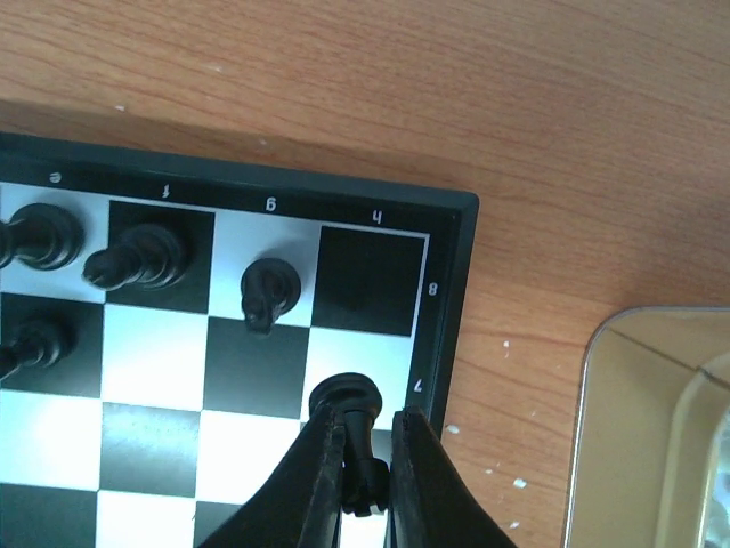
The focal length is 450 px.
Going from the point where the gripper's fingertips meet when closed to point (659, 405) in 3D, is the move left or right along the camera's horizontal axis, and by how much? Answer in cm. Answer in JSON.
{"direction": "right", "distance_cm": 8.0}

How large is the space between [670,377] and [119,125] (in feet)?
0.60

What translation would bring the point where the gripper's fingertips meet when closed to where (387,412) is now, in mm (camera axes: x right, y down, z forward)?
(6, 13, 49)

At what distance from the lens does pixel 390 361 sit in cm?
14.2

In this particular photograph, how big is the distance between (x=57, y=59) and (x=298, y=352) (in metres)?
0.12

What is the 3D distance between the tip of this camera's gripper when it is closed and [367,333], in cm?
4.6

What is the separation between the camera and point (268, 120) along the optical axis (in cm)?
14.5

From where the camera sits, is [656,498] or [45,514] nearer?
[656,498]

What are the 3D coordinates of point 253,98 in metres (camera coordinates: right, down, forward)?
(-0.036, -0.056, 0.144)

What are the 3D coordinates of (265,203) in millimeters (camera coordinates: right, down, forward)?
(-29, -20, 132)

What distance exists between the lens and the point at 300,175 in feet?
0.43

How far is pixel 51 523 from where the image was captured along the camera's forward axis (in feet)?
0.48

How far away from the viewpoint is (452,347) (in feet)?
0.47

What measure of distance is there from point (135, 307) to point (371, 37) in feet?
0.37

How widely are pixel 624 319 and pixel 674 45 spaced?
9.2 centimetres

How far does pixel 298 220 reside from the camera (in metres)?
0.13

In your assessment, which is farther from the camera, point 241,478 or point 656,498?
point 241,478

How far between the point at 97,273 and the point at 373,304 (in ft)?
0.24

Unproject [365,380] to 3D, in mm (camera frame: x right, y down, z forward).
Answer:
(0, 26, 108)

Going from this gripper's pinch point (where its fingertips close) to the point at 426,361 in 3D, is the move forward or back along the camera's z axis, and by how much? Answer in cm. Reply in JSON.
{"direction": "forward", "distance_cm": 4.7}

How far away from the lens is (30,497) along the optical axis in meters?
0.14

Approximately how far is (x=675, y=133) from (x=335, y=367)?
5.45 inches

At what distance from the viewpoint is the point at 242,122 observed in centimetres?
14.5

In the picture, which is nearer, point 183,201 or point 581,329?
point 183,201

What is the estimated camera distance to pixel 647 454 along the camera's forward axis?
12.6 cm
